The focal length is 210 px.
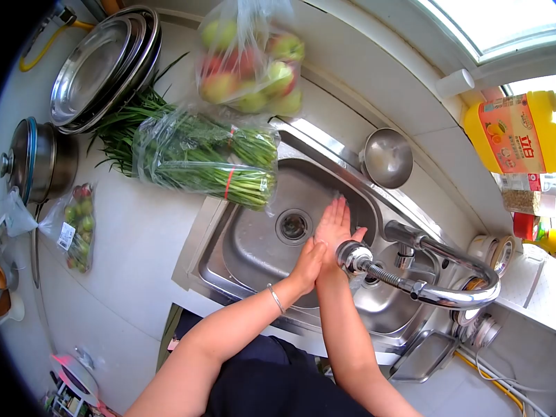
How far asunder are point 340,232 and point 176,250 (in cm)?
35.1

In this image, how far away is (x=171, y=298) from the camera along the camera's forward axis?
1.383 ft

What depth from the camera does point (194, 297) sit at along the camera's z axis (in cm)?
42.4

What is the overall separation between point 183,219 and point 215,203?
7.9cm

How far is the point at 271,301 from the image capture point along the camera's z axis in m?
0.334

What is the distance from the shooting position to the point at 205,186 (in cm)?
34.7

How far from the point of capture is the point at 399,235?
42.7cm

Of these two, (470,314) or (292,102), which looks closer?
(292,102)

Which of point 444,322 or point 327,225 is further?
point 444,322

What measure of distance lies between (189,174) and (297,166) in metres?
0.312

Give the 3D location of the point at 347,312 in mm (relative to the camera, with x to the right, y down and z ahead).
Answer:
(120, 186, 334)

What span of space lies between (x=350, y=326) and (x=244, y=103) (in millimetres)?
429

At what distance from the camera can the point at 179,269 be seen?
0.416 metres

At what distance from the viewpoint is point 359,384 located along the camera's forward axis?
0.797ft

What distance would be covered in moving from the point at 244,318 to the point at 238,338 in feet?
0.118

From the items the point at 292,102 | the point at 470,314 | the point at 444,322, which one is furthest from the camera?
the point at 444,322

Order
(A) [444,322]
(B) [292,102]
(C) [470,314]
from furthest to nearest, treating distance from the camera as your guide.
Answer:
1. (A) [444,322]
2. (C) [470,314]
3. (B) [292,102]

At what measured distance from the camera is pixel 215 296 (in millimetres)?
427

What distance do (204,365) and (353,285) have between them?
0.400 m

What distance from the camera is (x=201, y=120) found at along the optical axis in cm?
33.1

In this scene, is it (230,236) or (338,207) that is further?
(230,236)

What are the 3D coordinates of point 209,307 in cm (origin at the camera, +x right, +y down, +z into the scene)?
(-16.0, 22.0, 42.8)

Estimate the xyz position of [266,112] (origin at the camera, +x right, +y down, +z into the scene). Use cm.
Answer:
(-2.5, -17.8, 36.8)
